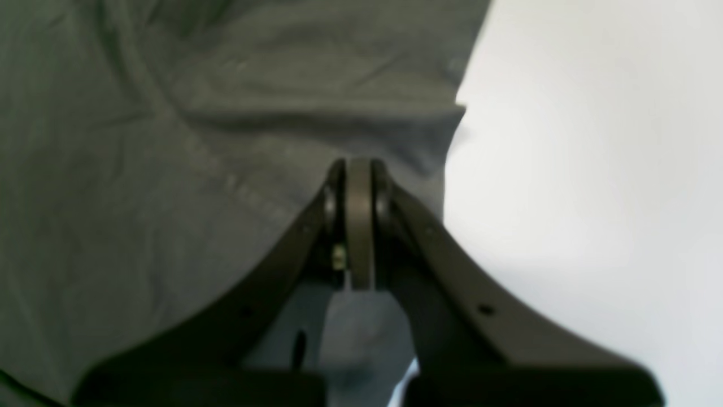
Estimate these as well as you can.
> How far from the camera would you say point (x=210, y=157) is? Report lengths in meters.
I'd say 0.150 meters.
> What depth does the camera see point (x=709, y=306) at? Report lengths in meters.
Maybe 0.203 meters.
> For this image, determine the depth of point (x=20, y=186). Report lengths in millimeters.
The depth is 144 millimeters.
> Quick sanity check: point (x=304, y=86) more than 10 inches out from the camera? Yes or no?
No
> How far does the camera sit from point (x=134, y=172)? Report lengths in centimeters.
Around 14.8 centimeters.
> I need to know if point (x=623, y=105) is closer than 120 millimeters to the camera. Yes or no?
No
